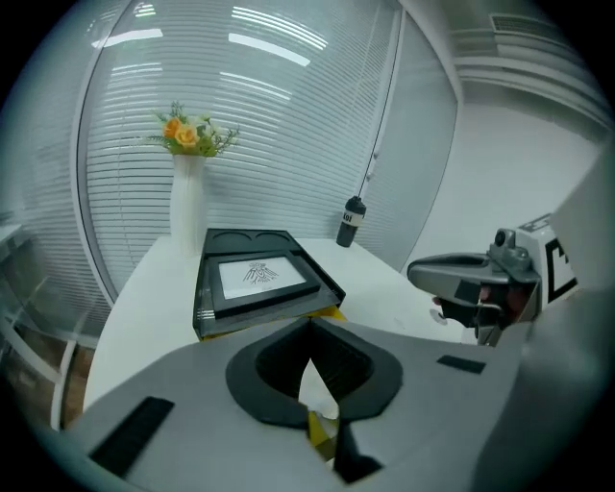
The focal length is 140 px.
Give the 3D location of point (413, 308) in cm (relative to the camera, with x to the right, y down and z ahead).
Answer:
(29.3, 17.7, 33.4)

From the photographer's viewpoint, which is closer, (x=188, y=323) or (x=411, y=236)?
(x=188, y=323)

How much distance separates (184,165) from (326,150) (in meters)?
0.454

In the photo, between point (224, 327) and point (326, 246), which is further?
point (326, 246)

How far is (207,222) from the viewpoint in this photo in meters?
0.410

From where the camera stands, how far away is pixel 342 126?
457 mm

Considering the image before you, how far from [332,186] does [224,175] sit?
406mm

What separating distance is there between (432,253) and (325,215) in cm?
134.6

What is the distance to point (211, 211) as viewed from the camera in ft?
1.325

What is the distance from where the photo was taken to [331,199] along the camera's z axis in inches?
23.52

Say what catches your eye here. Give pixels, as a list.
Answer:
- paper (316,388)

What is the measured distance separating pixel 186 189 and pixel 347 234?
559mm

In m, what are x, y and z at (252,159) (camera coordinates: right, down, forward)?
(-0.173, -0.263, 0.391)

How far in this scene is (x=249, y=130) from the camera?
34.2cm

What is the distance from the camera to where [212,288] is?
0.160 meters

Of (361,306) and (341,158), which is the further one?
(341,158)

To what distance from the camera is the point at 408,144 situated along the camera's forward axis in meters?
0.651

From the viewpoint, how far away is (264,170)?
0.425 metres
